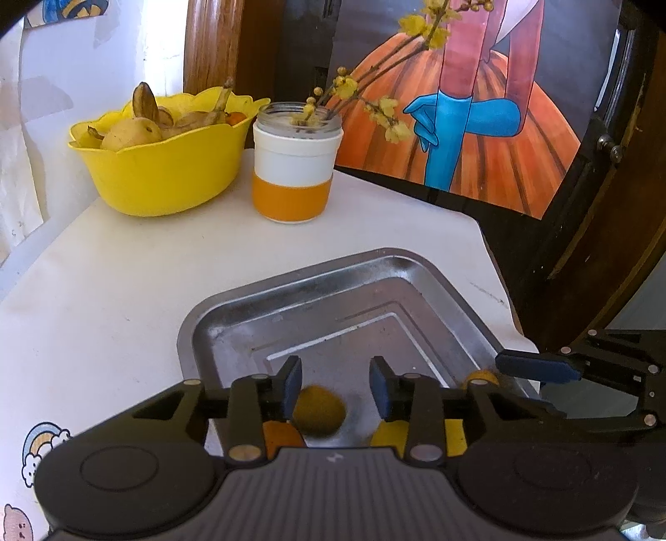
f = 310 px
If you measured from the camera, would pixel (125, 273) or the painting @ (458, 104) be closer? Pixel (125, 273).
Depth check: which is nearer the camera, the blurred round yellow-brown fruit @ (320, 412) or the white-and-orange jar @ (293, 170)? The blurred round yellow-brown fruit.
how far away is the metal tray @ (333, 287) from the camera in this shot 0.231 m.
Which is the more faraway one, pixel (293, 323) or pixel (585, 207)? Pixel (585, 207).
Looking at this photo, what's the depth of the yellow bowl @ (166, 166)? 0.208 m.
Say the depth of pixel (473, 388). 0.092 m.
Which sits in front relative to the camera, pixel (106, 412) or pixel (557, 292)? Pixel (106, 412).
